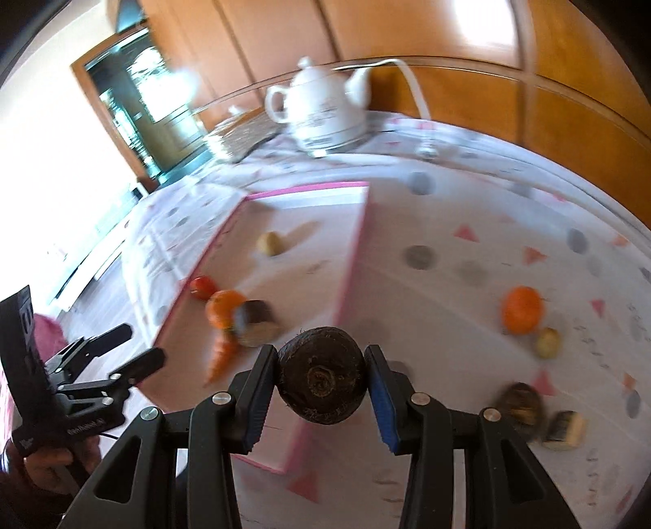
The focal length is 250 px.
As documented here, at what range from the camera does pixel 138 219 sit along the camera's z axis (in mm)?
540

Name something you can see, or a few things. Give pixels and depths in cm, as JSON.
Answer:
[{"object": "pink-rimmed tray", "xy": [349, 259], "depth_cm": 20.6}]

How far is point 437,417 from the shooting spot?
0.202ft

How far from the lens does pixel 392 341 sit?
188 mm

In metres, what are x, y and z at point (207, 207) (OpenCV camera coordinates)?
(-0.221, -0.150, 0.445)

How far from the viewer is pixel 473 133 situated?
0.984 ft

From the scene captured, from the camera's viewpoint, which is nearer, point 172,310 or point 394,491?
point 394,491

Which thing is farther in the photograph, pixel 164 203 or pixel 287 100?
pixel 164 203

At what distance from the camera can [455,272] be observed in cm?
20.7

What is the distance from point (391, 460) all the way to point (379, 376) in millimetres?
102

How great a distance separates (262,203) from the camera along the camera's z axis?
13.52 inches

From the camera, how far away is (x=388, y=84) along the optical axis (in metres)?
0.36

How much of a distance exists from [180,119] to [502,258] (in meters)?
4.69

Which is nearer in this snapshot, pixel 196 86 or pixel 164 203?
pixel 164 203

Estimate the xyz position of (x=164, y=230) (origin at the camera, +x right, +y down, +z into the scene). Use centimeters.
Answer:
(-33.8, -11.7, 46.2)

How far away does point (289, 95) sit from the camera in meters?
0.36

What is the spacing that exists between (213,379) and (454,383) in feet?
0.66

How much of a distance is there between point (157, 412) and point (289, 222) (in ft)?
0.92
